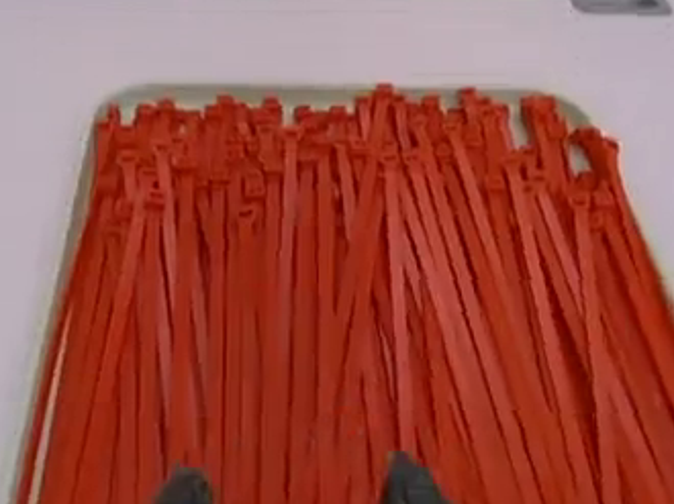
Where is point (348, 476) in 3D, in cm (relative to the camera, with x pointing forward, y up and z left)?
(28.0, -7.7, -0.3)

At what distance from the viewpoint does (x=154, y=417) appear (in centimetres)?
28.9

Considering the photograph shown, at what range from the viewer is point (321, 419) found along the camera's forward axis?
293 mm

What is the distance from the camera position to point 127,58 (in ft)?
1.49

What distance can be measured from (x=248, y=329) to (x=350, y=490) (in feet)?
0.25

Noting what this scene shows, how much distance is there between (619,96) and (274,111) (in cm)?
20.2

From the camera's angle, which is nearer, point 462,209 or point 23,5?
point 462,209

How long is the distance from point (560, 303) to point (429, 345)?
6.4 cm

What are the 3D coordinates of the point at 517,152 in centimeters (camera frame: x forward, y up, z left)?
(40.3, 5.1, -9.0)

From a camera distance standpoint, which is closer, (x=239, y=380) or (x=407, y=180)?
(x=239, y=380)

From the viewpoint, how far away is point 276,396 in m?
0.30

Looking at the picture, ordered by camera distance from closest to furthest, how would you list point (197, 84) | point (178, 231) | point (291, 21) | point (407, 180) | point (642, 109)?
point (178, 231) < point (407, 180) < point (197, 84) < point (642, 109) < point (291, 21)

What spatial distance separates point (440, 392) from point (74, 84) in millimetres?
269

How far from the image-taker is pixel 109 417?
0.29 m

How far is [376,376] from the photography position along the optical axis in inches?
12.04

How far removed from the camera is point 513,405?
30.5 centimetres

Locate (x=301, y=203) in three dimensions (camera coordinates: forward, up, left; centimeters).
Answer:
(36.2, 2.2, 1.7)

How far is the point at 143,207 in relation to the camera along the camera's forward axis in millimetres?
351

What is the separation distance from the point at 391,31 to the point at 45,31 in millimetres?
211

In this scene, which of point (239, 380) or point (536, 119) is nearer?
point (239, 380)

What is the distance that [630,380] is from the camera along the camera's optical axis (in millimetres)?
316

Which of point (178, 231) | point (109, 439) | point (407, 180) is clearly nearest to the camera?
point (109, 439)

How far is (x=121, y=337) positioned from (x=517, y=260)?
0.562 feet
